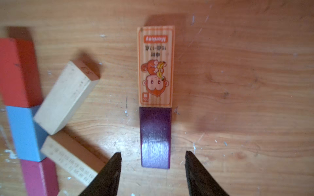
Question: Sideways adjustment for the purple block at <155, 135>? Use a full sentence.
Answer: The side offset from the fingertips to the purple block at <155, 135> works out to 0.1 cm right.

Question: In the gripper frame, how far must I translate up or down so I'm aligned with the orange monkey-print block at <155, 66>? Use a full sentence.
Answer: Measured in the wrist cam image, the orange monkey-print block at <155, 66>'s vertical distance from the end effector's aim line is 6.8 cm up.

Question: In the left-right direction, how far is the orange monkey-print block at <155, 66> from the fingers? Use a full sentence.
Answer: To be in line with the orange monkey-print block at <155, 66>, the fingertips should slide 0.1 cm right.

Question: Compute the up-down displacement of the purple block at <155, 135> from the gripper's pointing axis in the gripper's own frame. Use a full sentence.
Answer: On the wrist cam picture, the purple block at <155, 135> is away from where the fingers aim, vertically, by 1.4 cm up.

